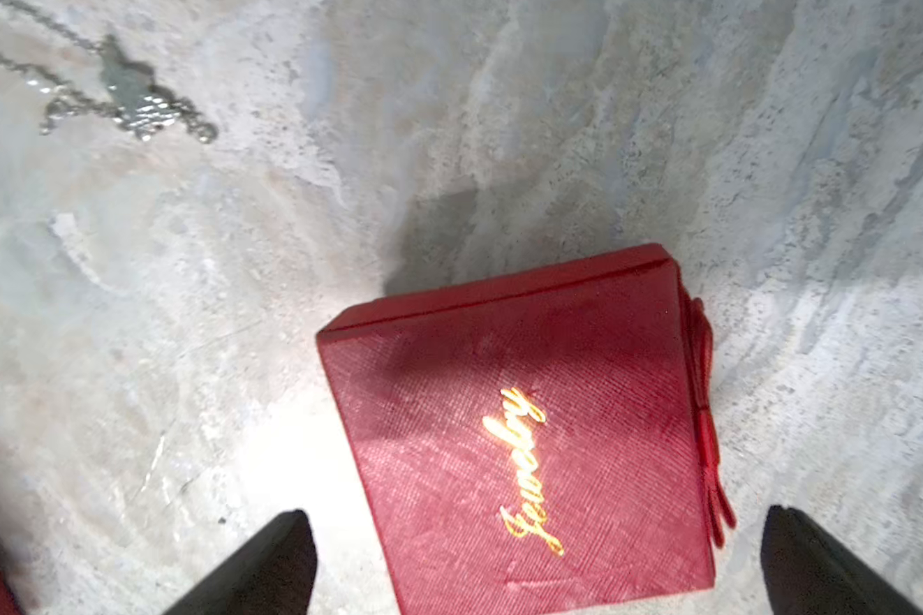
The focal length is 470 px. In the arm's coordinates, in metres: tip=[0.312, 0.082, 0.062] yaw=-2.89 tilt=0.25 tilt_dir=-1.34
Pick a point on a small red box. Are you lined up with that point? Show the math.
Small red box: at (519, 389)
Where the gripper would land: (531, 464)
Offset right in the image ≈ -0.002 m
Offset up in the image ≈ 0.019 m
Image right, in the arm's axes = (cos(yaw), sin(yaw)) = (cos(-2.89), sin(-2.89)) = (-0.969, -0.249)
Image up, in the arm's axes = (-sin(yaw), cos(yaw)) = (0.249, -0.969)
Move = offset right × image right + offset up × image up = -0.002 × (-0.969, -0.249) + 0.019 × (0.249, -0.969) = (0.007, -0.018) m
Target = tip + move = (0.312, 0.082) + (0.007, -0.018) = (0.319, 0.064) m
Distance to move = √(0.007² + (-0.018)²) = 0.019 m
Lined up (within 0.02 m)? 0.019 < 0.02, so yes
